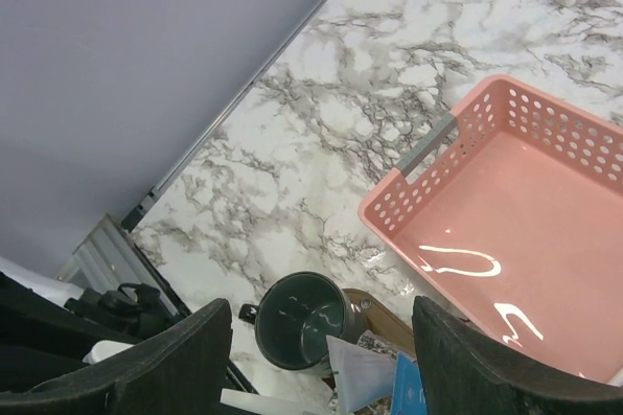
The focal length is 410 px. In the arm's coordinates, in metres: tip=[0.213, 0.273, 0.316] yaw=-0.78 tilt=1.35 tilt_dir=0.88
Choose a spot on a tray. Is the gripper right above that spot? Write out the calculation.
Tray: at (535, 224)
Where the gripper would land: (407, 368)
Offset right in the picture: about 0.111 m
Offset up in the picture: about 0.166 m
Picture right, in the arm's axes = (cos(yaw), sin(yaw)) = (cos(-0.78), sin(-0.78)) = (0.711, -0.703)
Picture up, in the arm's axes = (-sin(yaw), cos(yaw)) = (0.703, 0.711)
Move = offset right * picture right + offset up * picture up = 0.111 * (0.711, -0.703) + 0.166 * (0.703, 0.711) = (0.196, 0.040) m
Goal = tip + move = (0.213, 0.273) + (0.196, 0.040) = (0.409, 0.313) m
Distance to move = sqrt(0.196^2 + 0.040^2) = 0.200 m
Lined up (within 0.02 m)? 0.200 >= 0.02, so no
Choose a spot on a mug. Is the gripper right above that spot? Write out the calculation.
Mug: at (303, 308)
Where the gripper would land: (407, 368)
Offset right in the picture: about -0.132 m
Offset up in the picture: about 0.092 m
Picture right, in the arm's axes = (cos(yaw), sin(yaw)) = (cos(-0.78), sin(-0.78)) = (0.711, -0.703)
Picture up, in the arm's axes = (-sin(yaw), cos(yaw)) = (0.703, 0.711)
Move = offset right * picture right + offset up * picture up = -0.132 * (0.711, -0.703) + 0.092 * (0.703, 0.711) = (-0.029, 0.158) m
Goal = tip + move = (0.213, 0.273) + (-0.029, 0.158) = (0.184, 0.431) m
Distance to move = sqrt((-0.029)^2 + 0.158^2) = 0.161 m
Lined up (within 0.02 m)? 0.161 >= 0.02, so no
